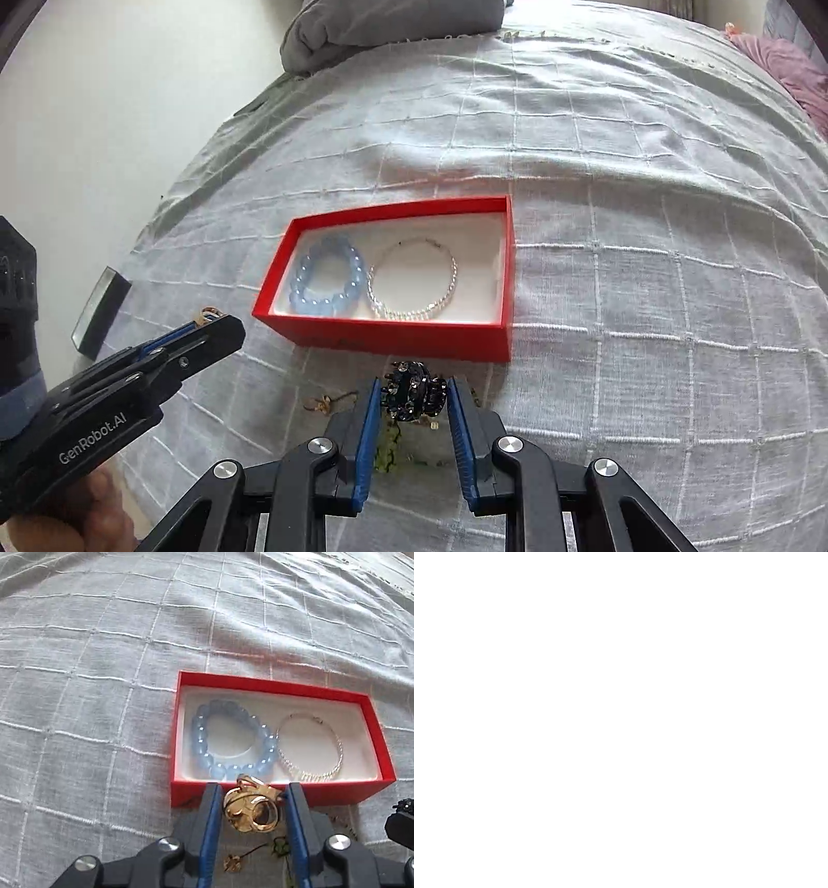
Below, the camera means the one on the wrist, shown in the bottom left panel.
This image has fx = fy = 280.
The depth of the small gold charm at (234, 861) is 7.6 in.
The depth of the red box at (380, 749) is 8.2 in.
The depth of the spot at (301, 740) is 8.6 in.
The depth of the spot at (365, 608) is 19.0 in.
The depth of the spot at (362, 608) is 18.6 in.
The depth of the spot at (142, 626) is 12.7 in.
